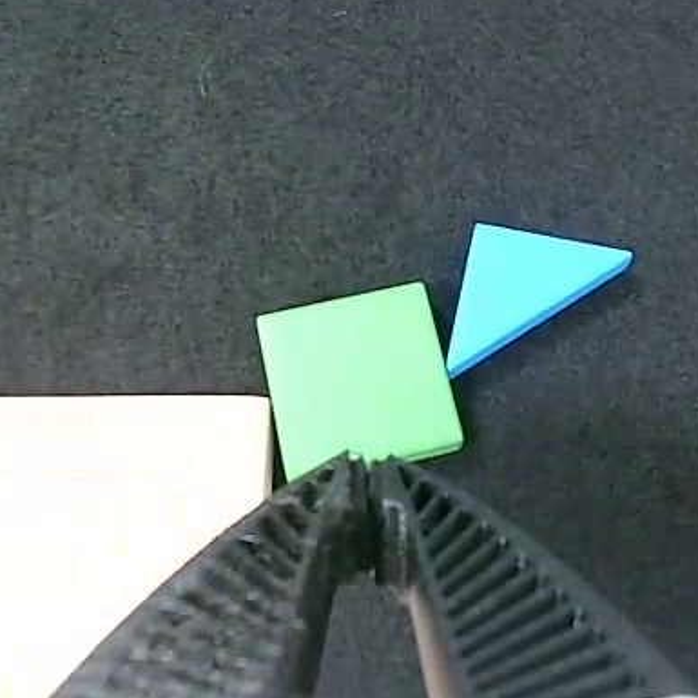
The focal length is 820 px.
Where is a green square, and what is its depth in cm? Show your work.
Pixel: (358, 378)
Edges: (272, 401), (444, 365)
Span in pixels = √((444 - 272)² + (401 - 365)²) = 176 px
Real span ≈ 3.5 cm
Depth = focal length × real span / span in pixels = 820 × 3.5 / 176 = 16.3 cm
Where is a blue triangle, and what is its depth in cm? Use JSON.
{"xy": [523, 274], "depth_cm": 17.4}
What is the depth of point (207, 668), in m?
0.087
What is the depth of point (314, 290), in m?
0.181
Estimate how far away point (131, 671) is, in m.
0.087
